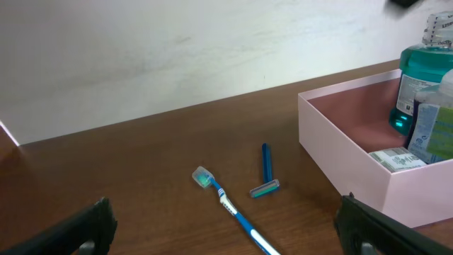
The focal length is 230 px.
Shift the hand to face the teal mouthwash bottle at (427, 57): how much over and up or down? I'd say 26.1 cm to the right and 2.4 cm up.
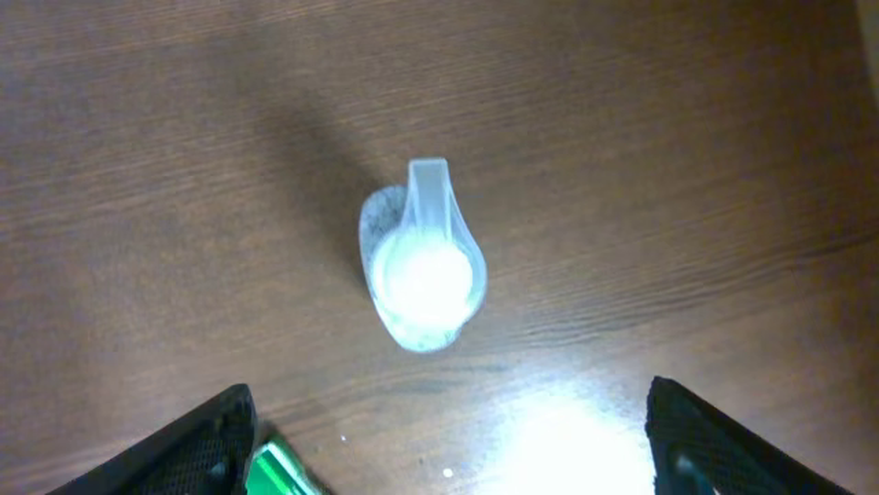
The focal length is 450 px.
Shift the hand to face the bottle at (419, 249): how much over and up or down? I'd say 0.6 cm to the left and 0.8 cm up.
